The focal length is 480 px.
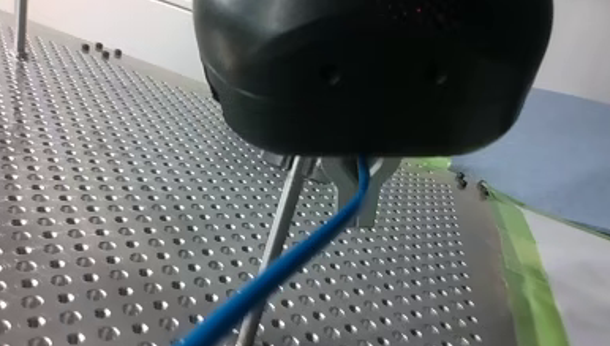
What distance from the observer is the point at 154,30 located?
3.807 feet

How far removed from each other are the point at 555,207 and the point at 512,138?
8.70 inches

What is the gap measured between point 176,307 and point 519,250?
346mm

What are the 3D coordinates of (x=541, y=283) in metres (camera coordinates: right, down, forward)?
(0.204, 0.095, 0.407)

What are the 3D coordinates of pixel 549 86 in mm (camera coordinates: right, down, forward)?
(607, -216, 1189)

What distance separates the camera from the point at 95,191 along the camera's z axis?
33.6cm

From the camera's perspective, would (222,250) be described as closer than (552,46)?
Yes

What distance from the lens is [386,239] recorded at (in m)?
0.399

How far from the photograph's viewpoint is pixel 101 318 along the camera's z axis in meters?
0.239

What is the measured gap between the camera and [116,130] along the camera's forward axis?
44.3 cm

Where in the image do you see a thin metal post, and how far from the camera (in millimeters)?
(272,240), 209 millimeters

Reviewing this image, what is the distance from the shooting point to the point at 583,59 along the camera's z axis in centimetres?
116.0

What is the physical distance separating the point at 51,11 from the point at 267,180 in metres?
1.033

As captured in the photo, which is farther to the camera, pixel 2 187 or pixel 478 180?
pixel 478 180

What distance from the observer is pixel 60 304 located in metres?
0.233

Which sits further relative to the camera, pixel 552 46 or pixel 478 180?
pixel 552 46

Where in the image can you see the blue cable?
(296,255)

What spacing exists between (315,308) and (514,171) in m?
0.554

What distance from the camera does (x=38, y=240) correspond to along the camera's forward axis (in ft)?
0.891
